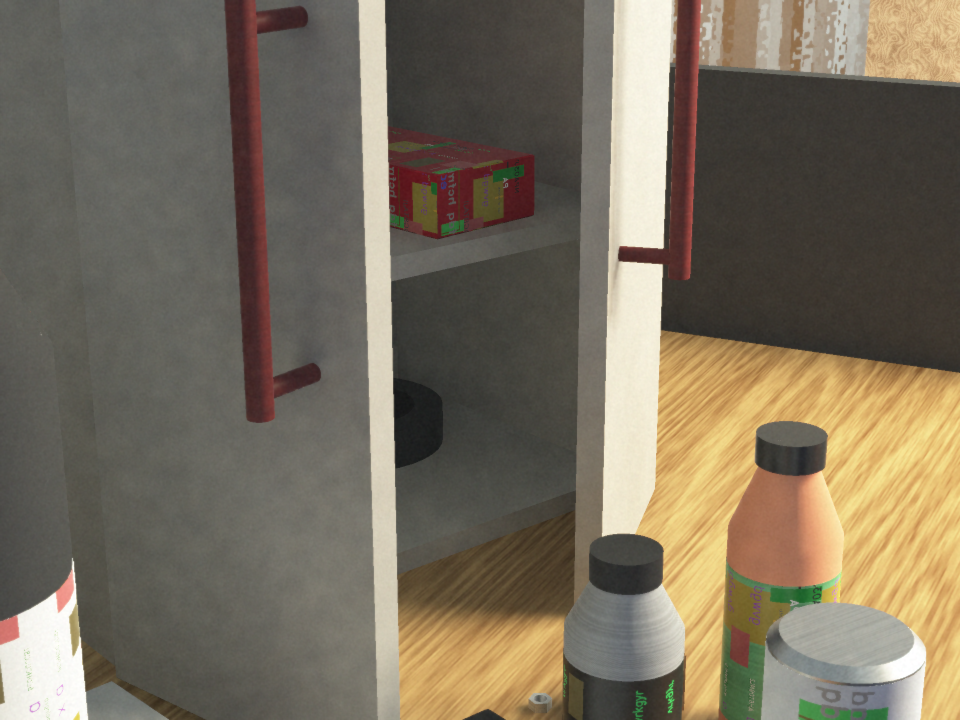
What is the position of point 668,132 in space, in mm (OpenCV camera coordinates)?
(145, -175, 1256)

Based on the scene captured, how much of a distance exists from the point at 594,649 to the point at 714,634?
193 mm

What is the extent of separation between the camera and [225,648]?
2.381 feet

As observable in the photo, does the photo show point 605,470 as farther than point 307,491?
Yes

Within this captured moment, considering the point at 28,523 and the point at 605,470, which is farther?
the point at 605,470

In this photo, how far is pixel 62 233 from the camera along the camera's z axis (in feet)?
2.439

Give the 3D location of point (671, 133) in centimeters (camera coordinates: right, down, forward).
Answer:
(14.7, -17.4, 125.5)

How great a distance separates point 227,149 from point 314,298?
6.9 centimetres

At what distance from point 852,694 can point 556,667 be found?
28.4 centimetres

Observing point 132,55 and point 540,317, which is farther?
point 540,317

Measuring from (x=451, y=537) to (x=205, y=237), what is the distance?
308mm

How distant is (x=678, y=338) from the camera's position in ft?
4.223

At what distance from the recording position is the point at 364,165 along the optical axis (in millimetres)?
600

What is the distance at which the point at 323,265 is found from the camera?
0.625 meters

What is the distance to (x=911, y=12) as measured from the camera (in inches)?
74.51

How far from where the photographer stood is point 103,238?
0.704 metres

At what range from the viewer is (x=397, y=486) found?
0.978 metres
